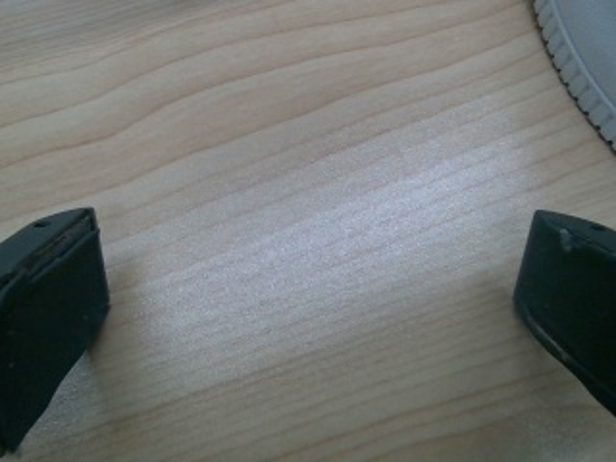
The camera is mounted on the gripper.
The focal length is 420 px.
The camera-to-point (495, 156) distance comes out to 115 mm.
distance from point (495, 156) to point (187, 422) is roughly 101 mm
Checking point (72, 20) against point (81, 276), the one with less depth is point (81, 276).
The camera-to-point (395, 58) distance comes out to 126 mm.
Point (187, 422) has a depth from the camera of 85 mm.
